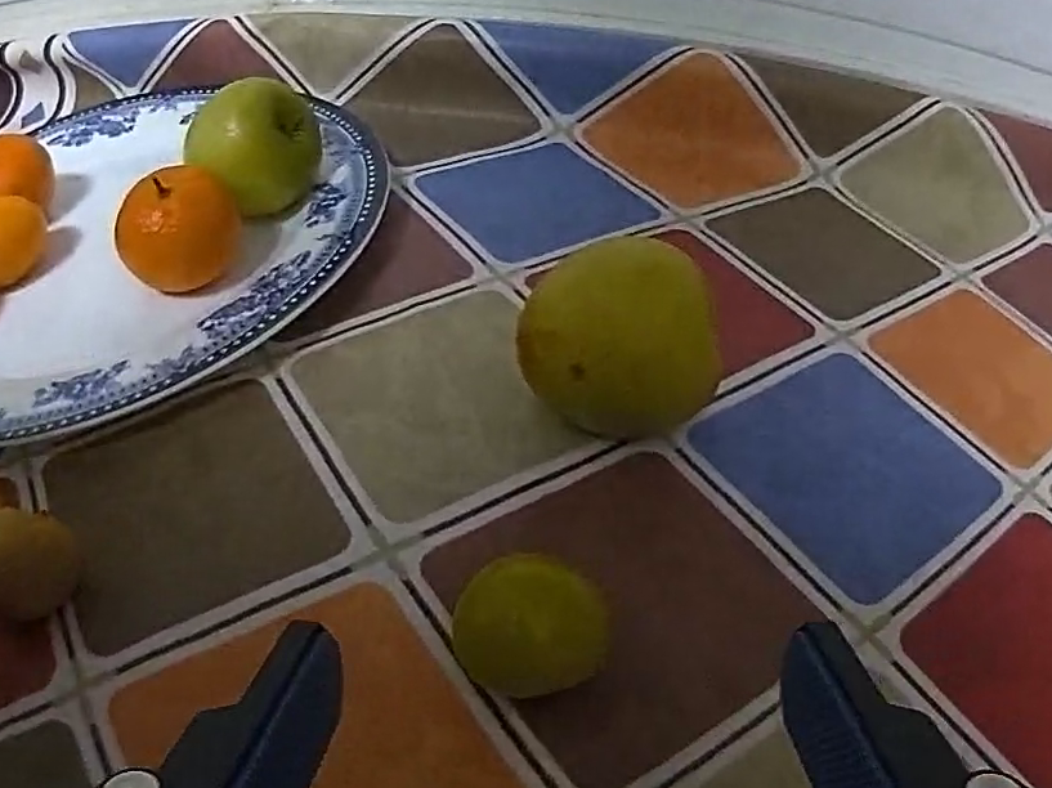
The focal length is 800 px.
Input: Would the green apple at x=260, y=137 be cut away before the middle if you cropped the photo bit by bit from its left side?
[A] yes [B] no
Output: [A] yes
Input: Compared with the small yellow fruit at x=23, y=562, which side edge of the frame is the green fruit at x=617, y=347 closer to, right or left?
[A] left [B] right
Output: [B] right
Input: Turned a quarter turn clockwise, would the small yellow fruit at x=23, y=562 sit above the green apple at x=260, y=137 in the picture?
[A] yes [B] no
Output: [A] yes
